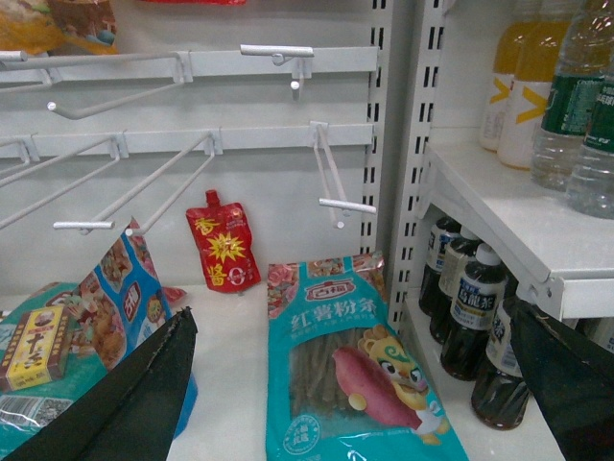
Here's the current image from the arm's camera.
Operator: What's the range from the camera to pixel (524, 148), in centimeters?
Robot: Roughly 45.6 cm
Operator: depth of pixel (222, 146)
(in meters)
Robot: Roughly 0.533 m
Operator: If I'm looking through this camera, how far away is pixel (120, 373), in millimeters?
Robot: Roughly 74 mm
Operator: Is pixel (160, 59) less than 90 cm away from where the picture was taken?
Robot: Yep
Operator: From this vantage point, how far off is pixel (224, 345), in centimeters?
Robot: Roughly 55.4 cm
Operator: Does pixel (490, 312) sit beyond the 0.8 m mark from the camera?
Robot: Nope
